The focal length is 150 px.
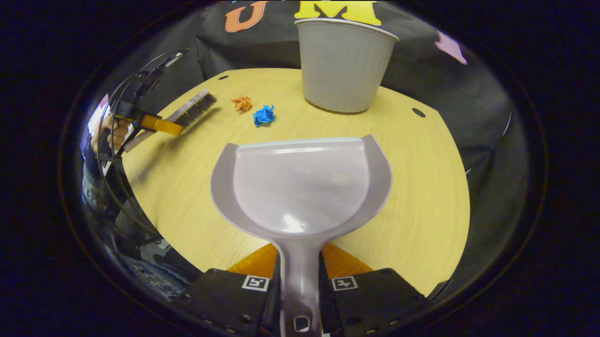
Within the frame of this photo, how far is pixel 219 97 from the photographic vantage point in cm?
39.0

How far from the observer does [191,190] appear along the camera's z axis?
0.227 metres

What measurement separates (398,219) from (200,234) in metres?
0.295

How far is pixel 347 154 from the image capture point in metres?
0.184

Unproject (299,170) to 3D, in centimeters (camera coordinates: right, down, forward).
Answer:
(0.4, -1.7, 18.4)

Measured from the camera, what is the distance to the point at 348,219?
0.501 feet

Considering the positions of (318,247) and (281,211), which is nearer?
(318,247)

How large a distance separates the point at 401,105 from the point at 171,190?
0.642m

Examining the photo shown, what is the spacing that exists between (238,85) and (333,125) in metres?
0.419

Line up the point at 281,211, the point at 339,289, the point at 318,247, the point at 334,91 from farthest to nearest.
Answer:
1. the point at 334,91
2. the point at 281,211
3. the point at 318,247
4. the point at 339,289

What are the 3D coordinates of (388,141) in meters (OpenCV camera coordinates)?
(0.183, -0.094, 0.257)

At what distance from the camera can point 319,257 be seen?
0.357 ft

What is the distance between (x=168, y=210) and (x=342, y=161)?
30.9 cm

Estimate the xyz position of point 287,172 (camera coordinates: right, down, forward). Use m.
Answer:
(-0.011, -0.014, 0.185)

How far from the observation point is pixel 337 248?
122 mm

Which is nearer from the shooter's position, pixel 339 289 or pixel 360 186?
pixel 339 289

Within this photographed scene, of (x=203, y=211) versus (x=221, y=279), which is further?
(x=203, y=211)

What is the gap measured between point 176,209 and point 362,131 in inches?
15.30

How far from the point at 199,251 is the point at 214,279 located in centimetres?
15.8

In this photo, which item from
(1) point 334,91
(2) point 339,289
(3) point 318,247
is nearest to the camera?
(2) point 339,289

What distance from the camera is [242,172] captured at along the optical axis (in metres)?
0.191

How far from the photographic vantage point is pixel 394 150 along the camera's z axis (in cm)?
24.6

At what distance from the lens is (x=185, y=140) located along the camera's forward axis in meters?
0.295
